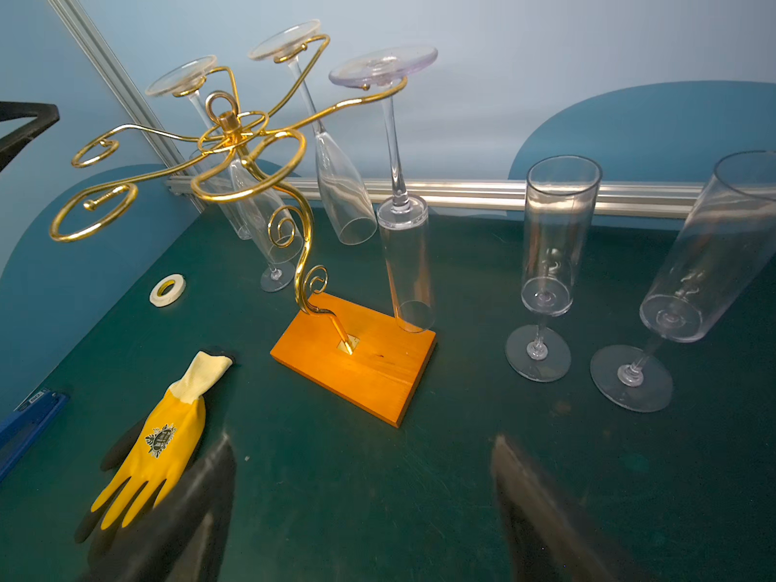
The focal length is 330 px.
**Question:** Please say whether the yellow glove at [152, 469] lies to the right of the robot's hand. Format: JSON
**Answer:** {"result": false}

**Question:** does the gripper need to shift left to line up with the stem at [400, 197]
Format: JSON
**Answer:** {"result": false}

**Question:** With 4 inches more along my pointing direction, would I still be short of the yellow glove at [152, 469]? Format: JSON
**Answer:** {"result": true}

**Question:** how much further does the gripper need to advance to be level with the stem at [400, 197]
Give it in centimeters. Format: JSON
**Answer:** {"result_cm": 21.4}

